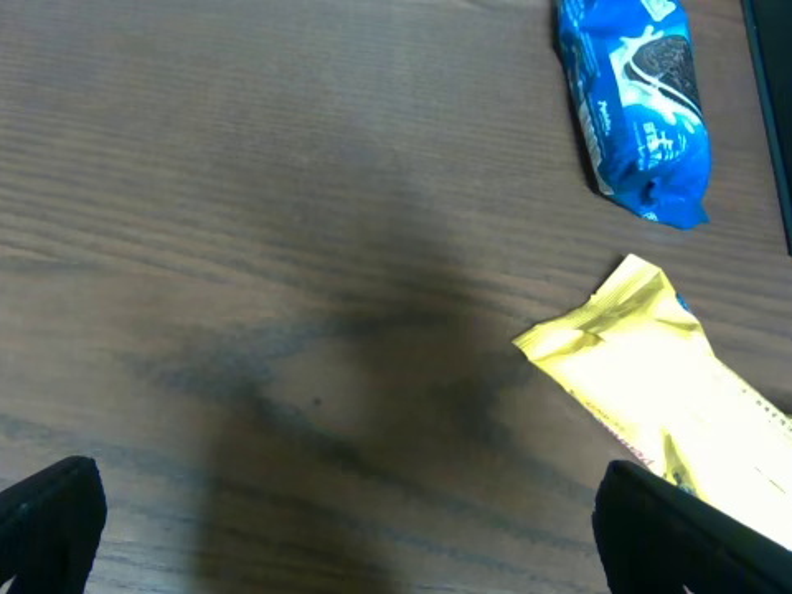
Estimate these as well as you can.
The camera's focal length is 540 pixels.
Which way should the blue Oreo pack slide to reach the nearer side edge of the photo, left or right?
Right.
A scan reads the image's pixels row by row starting from the bottom. Which does it reach first, the yellow packet at (768, 464) or the blue Oreo pack?
The yellow packet.
